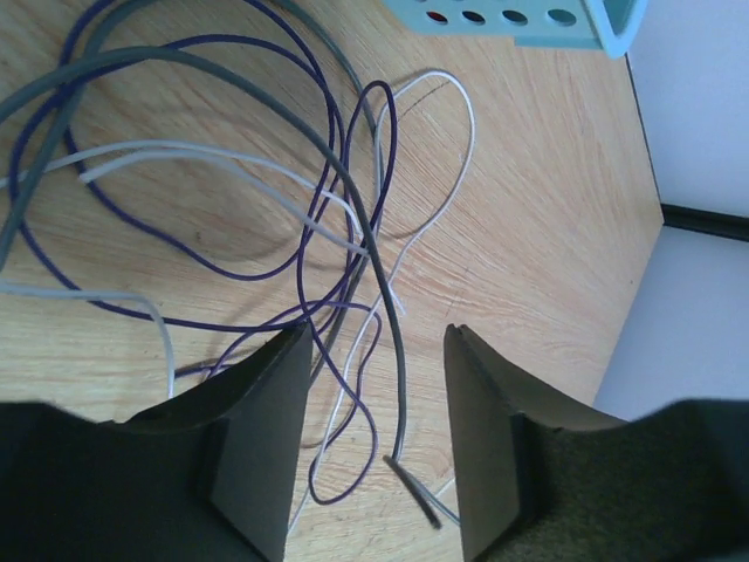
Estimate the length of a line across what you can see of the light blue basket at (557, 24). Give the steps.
Real span ≈ 7.9 cm
Edge pixels: (412, 28), (637, 28)
Apparent span = 637 - 412 = 225 px
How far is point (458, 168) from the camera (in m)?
0.24
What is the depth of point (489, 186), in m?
0.27
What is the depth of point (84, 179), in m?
0.12
